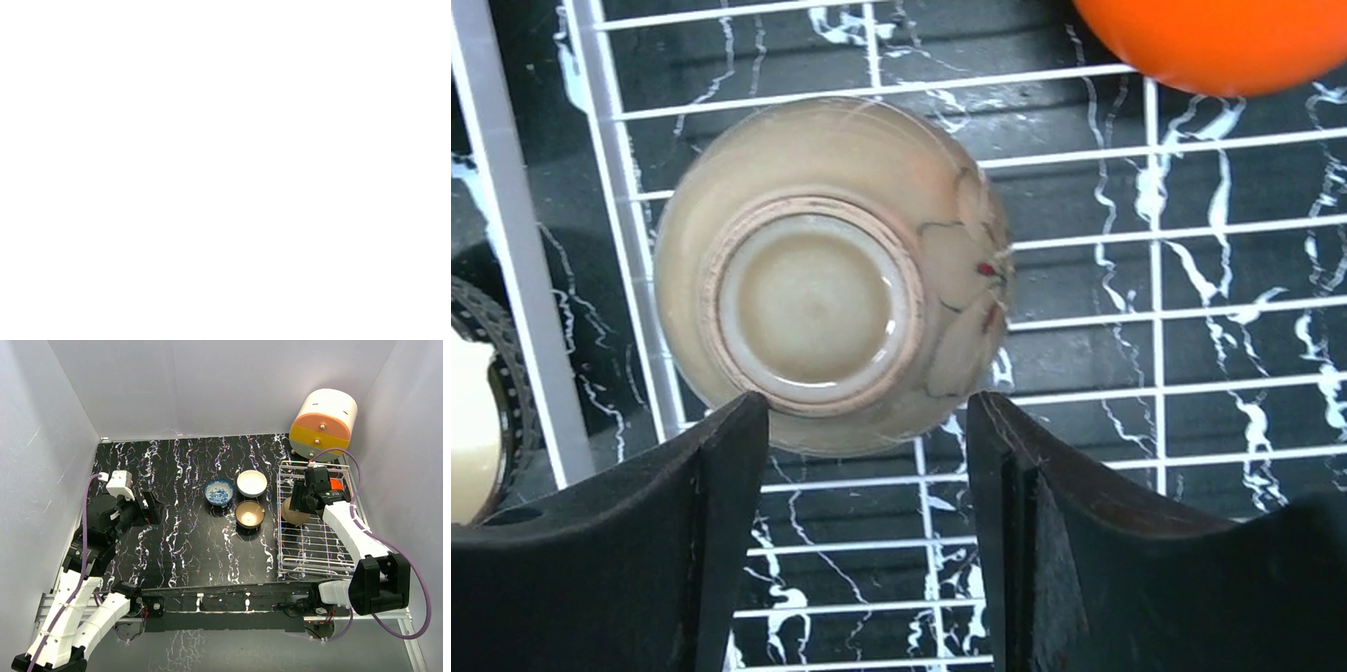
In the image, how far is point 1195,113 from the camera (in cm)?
23.1

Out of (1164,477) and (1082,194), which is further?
(1164,477)

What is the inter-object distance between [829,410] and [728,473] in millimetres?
38

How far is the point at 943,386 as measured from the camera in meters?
0.162

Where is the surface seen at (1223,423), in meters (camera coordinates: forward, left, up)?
(0.259, -0.136, -0.037)

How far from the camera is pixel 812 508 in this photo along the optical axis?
27.3 cm

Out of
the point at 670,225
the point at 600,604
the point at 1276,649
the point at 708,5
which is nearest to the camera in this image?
the point at 1276,649

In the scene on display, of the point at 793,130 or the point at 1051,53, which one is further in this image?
the point at 1051,53

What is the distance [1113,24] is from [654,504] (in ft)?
0.566

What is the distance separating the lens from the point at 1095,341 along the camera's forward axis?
0.827ft

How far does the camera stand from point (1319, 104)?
0.750ft

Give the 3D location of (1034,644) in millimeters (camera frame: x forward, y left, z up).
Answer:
(92, -20, -46)

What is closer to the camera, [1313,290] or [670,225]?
[670,225]

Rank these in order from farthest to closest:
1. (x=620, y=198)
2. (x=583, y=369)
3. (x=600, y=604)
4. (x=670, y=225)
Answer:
(x=583, y=369) → (x=620, y=198) → (x=670, y=225) → (x=600, y=604)

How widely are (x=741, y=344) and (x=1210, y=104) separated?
0.647 ft

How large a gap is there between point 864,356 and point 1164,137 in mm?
161

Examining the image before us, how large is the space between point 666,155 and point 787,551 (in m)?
0.177

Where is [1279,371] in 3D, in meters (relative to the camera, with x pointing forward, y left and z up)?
(0.253, -0.156, -0.015)

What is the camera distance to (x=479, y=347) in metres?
0.199

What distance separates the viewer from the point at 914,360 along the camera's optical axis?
0.151 meters

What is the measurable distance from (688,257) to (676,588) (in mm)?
80

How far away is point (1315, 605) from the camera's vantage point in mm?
38

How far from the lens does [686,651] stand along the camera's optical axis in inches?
3.60
